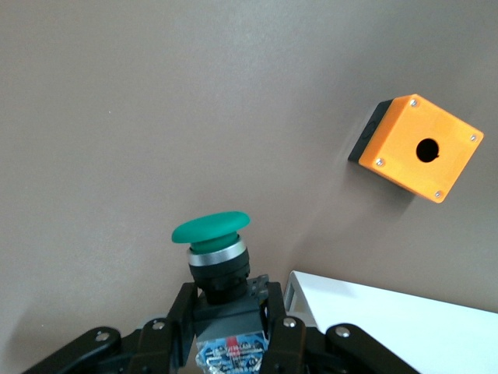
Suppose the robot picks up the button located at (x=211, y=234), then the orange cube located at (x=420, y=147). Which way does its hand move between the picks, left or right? Right.
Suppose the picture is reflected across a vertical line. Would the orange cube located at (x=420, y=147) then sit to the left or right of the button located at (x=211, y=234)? Left.
